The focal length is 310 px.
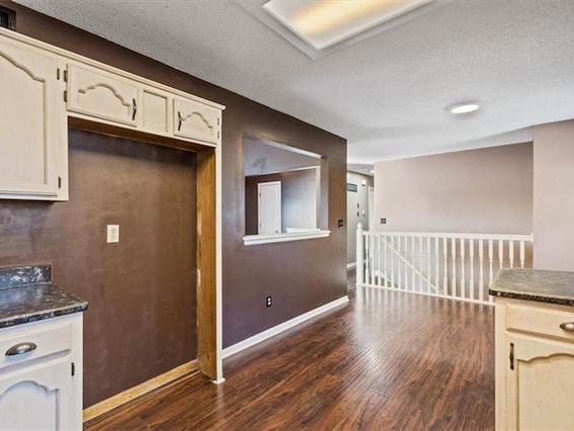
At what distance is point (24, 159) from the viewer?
1.46 m

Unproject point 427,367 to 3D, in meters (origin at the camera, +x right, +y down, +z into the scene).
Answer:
(1.15, 1.25, 2.56)

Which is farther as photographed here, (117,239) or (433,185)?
(433,185)

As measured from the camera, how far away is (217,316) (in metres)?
2.35

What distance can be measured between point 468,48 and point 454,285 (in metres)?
3.54

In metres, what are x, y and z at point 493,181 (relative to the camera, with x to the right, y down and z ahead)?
(3.50, -0.57, 5.30)

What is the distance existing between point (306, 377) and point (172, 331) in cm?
109

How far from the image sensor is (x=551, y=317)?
1411 millimetres

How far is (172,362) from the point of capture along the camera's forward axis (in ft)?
7.77

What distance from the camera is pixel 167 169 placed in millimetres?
2348

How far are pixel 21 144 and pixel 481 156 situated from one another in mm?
6125

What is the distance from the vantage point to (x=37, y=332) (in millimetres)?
1225

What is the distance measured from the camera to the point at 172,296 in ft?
7.81

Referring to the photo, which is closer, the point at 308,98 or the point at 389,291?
the point at 308,98

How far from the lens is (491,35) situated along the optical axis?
1.90 m

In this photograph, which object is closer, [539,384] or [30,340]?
[30,340]

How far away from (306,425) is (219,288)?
3.48ft

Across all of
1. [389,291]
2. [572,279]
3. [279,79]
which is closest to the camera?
[572,279]

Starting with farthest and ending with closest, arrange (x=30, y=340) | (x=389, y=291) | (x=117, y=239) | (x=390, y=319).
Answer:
1. (x=389, y=291)
2. (x=390, y=319)
3. (x=117, y=239)
4. (x=30, y=340)

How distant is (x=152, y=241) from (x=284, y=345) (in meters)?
1.60

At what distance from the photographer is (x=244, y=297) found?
289 cm

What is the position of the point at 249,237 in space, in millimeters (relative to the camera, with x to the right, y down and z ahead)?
(-363, 208, 2955)

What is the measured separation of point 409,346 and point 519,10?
105 inches
